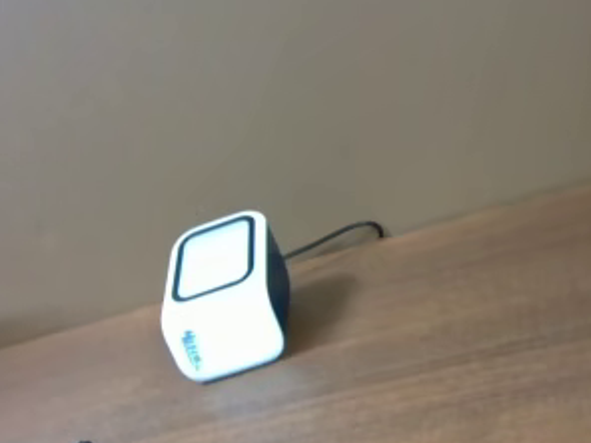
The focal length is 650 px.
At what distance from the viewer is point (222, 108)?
24.69 inches

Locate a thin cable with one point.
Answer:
(336,234)

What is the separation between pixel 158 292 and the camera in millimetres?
736

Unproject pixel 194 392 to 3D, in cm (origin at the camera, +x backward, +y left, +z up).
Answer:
(-53.0, 7.7, -13.5)

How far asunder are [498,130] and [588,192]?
100mm

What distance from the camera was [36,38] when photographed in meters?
0.636

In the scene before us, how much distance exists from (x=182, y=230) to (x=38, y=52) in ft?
0.677

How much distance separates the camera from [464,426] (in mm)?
363

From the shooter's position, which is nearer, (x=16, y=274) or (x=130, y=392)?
(x=130, y=392)

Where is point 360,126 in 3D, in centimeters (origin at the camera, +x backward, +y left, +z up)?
(-60.6, -6.2, 8.8)

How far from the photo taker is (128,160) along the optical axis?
672mm

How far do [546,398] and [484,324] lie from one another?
97 mm

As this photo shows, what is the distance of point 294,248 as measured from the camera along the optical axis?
0.678 metres

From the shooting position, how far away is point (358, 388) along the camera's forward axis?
0.441 meters

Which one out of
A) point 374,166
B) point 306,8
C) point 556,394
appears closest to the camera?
point 556,394

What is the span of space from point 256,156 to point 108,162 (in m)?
0.148

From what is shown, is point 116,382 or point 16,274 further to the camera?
point 16,274

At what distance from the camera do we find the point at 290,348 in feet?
1.732
